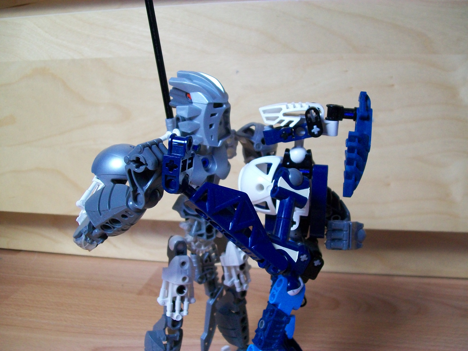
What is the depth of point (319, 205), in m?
0.26
